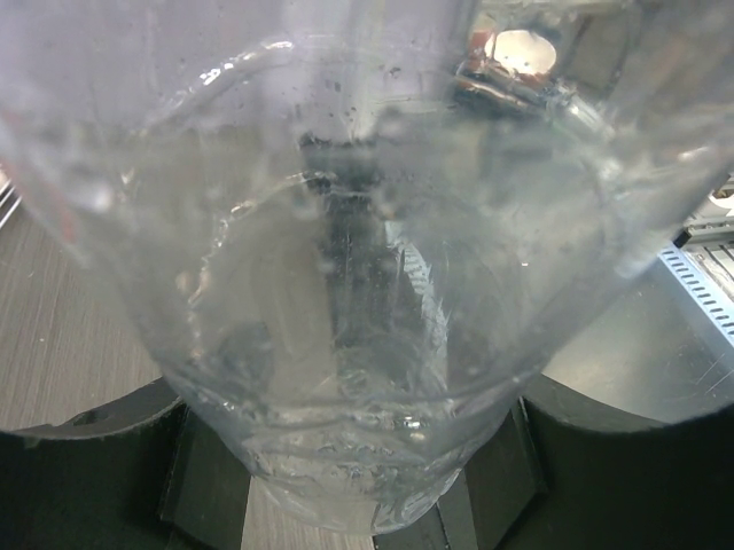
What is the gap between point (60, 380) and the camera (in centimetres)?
43.1

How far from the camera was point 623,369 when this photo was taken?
487 millimetres

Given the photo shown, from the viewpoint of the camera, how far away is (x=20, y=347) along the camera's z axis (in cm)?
44.9

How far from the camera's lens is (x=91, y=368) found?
1.448 feet

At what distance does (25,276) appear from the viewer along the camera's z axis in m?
0.505

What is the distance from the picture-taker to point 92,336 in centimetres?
46.5

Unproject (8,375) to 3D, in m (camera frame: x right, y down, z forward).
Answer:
(-0.347, 0.094, 0.430)

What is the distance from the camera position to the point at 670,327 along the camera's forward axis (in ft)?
1.739

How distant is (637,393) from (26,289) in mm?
671

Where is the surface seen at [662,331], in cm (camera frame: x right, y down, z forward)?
(34.6, 6.4, 52.4)

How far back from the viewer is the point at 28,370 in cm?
43.4

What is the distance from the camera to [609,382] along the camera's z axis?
47.5 cm

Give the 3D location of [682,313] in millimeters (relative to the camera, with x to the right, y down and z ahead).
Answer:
(384, 44, 544)
